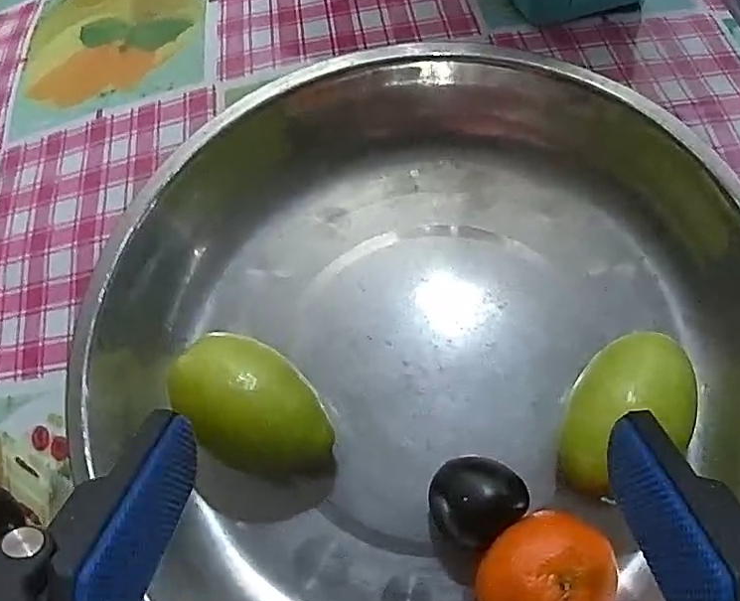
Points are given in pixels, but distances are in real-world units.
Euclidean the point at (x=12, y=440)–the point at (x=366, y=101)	194mm
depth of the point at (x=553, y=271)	209mm
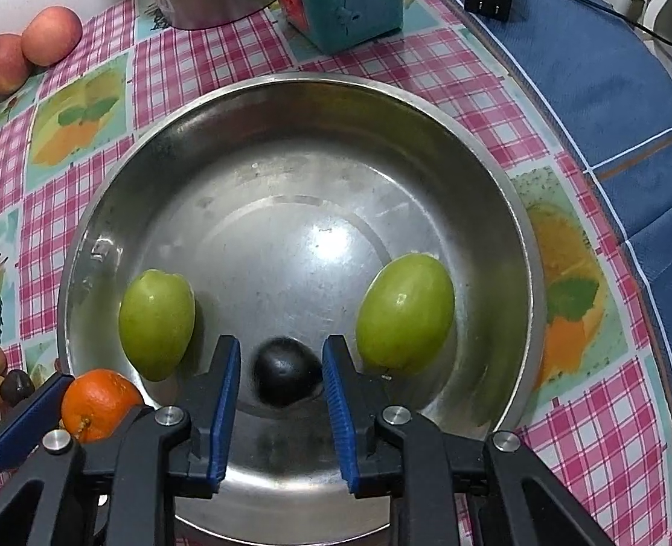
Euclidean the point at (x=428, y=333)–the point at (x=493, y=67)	191mm
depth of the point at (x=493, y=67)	209mm
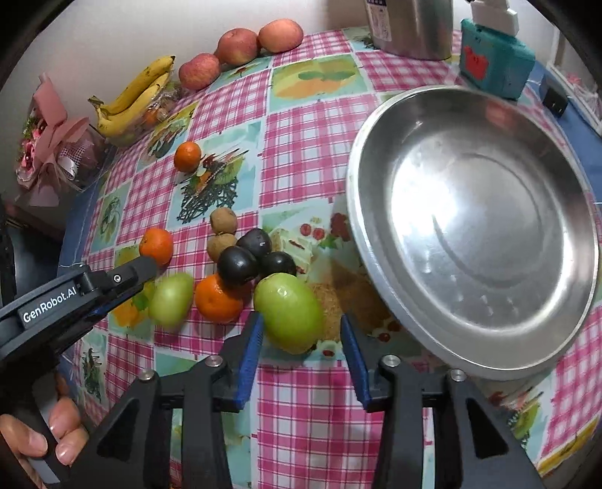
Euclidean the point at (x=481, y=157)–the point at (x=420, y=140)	61mm
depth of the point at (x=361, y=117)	187mm
